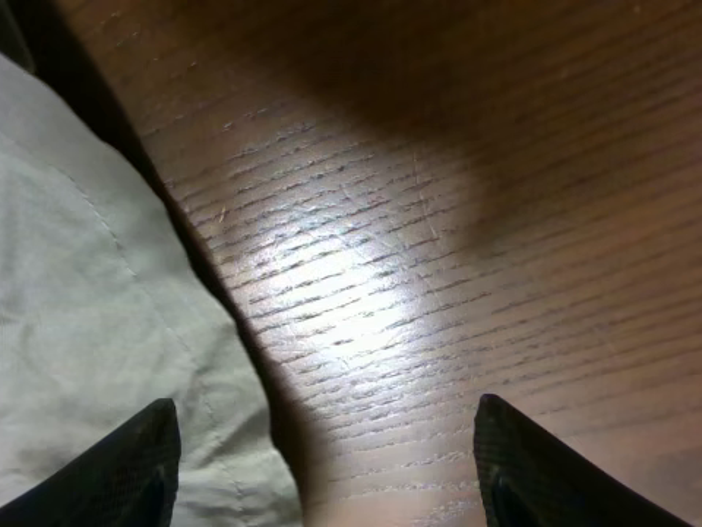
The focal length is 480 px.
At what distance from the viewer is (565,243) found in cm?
11.8

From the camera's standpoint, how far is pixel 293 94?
100 millimetres

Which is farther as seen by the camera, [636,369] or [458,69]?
[636,369]

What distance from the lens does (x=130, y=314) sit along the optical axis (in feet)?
0.42

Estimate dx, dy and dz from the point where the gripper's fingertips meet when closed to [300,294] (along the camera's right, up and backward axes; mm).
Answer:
(-8, 26, -30)

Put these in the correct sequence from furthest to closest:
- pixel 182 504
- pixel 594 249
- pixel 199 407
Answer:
pixel 182 504
pixel 199 407
pixel 594 249

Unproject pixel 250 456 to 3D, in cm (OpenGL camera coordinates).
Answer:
(-3.3, -6.4, -15.5)

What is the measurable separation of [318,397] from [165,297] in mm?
54

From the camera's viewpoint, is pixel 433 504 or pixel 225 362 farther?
pixel 433 504

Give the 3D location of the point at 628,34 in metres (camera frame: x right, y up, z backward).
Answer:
(0.054, 0.045, -0.096)

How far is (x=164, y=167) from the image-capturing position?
0.353ft

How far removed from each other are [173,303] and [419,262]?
2.61 inches

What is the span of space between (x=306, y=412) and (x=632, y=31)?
4.92 inches

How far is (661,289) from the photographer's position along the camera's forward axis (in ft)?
0.41

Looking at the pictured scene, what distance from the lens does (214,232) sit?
0.379 ft

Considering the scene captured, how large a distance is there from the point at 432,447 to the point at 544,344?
5.0cm

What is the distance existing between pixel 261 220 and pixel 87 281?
5.2 centimetres

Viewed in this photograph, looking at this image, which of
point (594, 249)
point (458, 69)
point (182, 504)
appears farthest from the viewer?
point (182, 504)

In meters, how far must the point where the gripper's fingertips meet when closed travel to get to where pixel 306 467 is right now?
0.07

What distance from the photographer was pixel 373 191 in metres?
0.11

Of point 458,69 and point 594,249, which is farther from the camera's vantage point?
point 594,249

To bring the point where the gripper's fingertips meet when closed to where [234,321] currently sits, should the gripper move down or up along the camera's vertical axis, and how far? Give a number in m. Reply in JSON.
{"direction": "up", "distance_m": 0.019}

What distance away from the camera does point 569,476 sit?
65mm

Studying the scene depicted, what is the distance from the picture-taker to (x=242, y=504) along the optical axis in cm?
16.7

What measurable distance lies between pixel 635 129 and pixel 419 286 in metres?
0.06

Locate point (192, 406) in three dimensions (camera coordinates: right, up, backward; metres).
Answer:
(-0.049, -0.044, -0.144)

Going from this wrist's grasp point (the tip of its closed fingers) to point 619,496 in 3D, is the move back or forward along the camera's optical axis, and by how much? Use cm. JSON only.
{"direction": "back", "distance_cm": 3.4}
